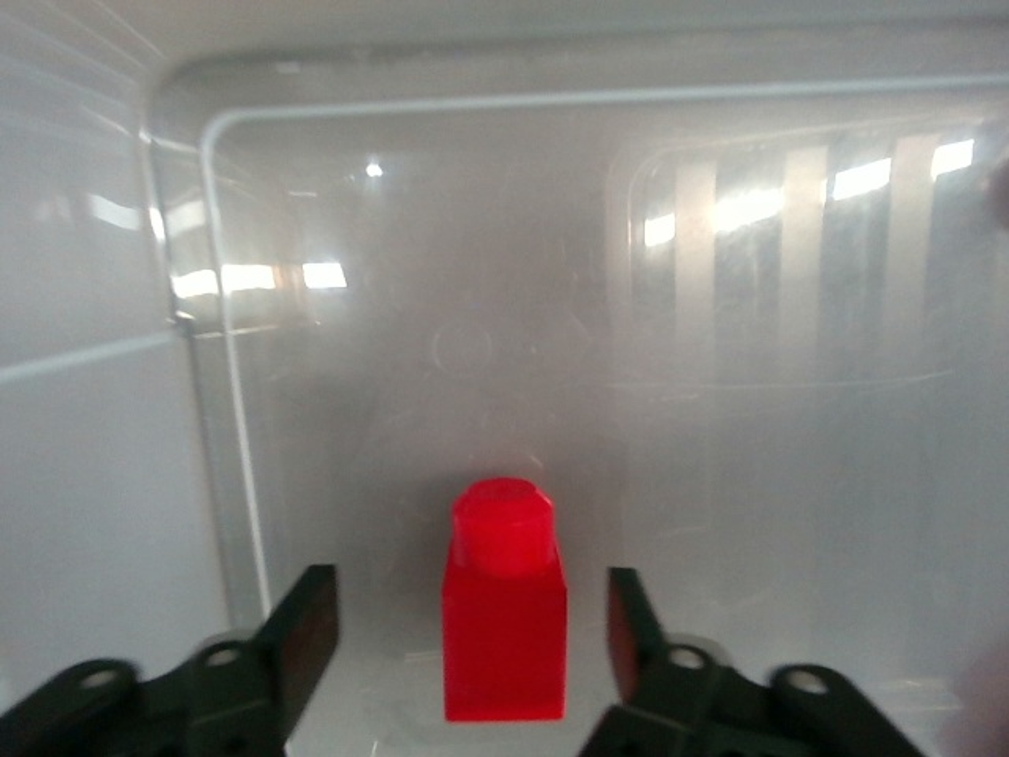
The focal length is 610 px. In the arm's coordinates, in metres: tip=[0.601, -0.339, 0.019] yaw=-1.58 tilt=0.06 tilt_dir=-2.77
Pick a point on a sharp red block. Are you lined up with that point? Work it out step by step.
Sharp red block: at (503, 623)
Going straight down, the gripper lands at: (471, 616)
Offset right in the picture ≈ 0.009 m
Offset up in the picture ≈ 0.006 m
Picture right, in the arm's axes = (cos(yaw), sin(yaw)) = (cos(-1.58), sin(-1.58)) = (-0.009, -1.000)
Picture up, in the arm's axes = (-sin(yaw), cos(yaw)) = (1.000, -0.009)
Move = offset right × picture right + offset up × picture up = 0.009 × (-0.009, -1.000) + 0.006 × (1.000, -0.009) = (0.006, -0.009) m
Target = tip + move = (0.601, -0.339) + (0.006, -0.009) = (0.607, -0.348) m
Distance to move = √(0.006² + (-0.009)²) = 0.011 m
Lined up (within 0.02 m)? 0.011 < 0.02, so yes
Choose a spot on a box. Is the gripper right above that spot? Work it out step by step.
Box: at (223, 316)
Going straight down, the gripper lands at: (471, 616)
Offset right in the picture ≈ -0.069 m
Offset up in the picture ≈ 0.081 m
Picture right, in the arm's axes = (cos(yaw), sin(yaw)) = (cos(-1.58), sin(-1.58)) = (-0.009, -1.000)
Picture up, in the arm's axes = (-sin(yaw), cos(yaw)) = (1.000, -0.009)
Move = offset right × picture right + offset up × picture up = -0.069 × (-0.009, -1.000) + 0.081 × (1.000, -0.009) = (0.082, 0.068) m
Target = tip + move = (0.601, -0.339) + (0.082, 0.068) = (0.683, -0.271) m
Distance to move = √(0.082² + 0.068²) = 0.107 m
Lined up (within 0.02 m)? 0.107 ≥ 0.02, so no
